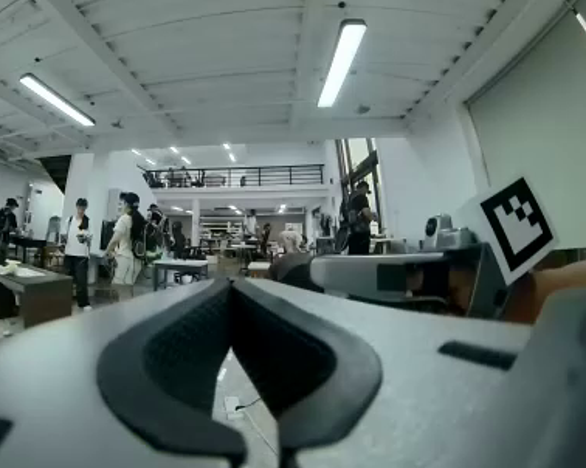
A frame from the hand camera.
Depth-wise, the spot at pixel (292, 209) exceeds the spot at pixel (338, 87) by 11.8 ft.
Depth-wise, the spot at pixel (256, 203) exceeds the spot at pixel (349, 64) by 11.6 ft.
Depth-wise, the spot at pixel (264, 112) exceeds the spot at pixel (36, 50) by 7.0 ft.
